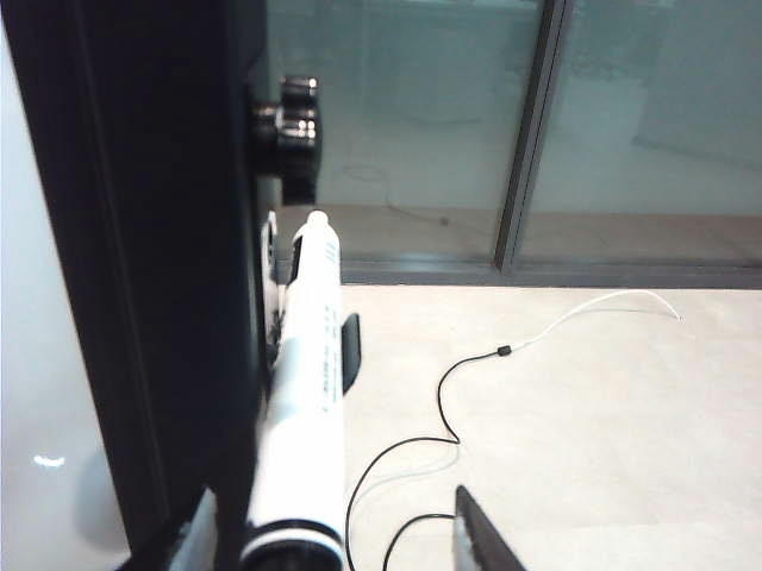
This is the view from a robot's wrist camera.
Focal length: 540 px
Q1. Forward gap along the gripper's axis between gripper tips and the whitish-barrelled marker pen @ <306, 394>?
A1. 1.9 centimeters

